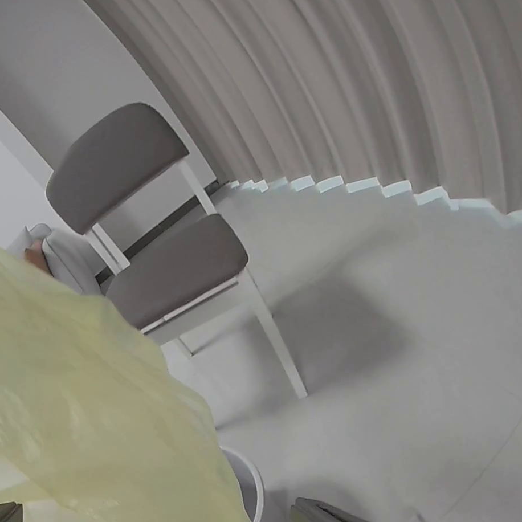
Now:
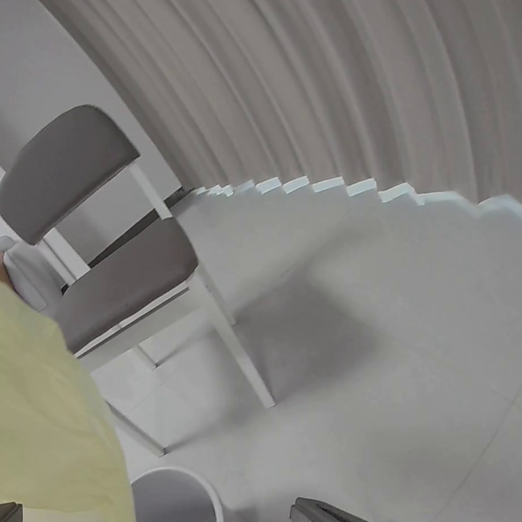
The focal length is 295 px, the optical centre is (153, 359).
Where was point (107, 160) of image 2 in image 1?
[158, 157]
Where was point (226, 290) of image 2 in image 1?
[262, 284]
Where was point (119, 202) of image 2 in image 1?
[157, 193]
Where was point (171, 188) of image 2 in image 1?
[207, 181]
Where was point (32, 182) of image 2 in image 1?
[83, 175]
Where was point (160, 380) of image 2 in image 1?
[196, 369]
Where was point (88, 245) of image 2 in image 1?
[123, 234]
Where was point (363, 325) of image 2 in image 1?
[394, 325]
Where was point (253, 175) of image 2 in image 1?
[287, 172]
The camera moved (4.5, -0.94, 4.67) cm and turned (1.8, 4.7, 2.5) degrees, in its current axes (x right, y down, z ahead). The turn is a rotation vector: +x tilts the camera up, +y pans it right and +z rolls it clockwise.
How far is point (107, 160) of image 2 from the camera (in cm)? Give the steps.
Match in image 1: (158, 157)
Lens distortion: too large to triangulate
Depth: about 63.1 cm
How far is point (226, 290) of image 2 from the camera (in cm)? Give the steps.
Match in image 1: (262, 284)
Lens distortion: too large to triangulate
Depth: about 113.9 cm
